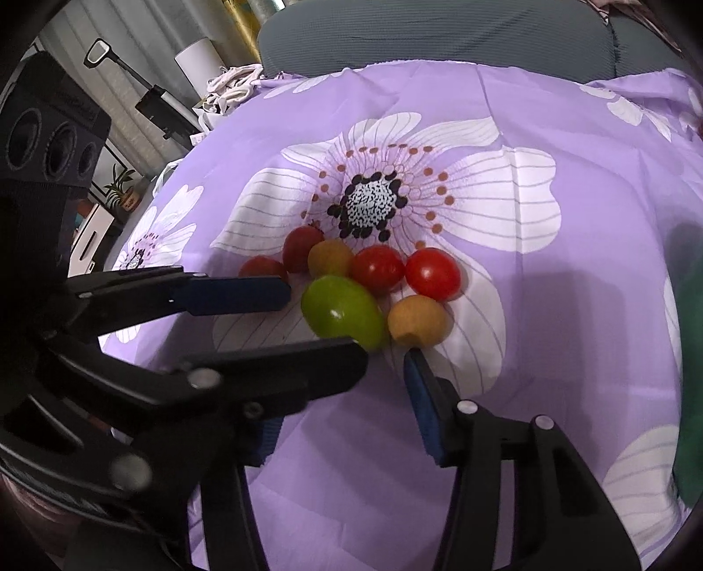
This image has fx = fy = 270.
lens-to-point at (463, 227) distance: 140 mm.
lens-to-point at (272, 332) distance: 153 mm.
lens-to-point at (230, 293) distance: 122 mm.
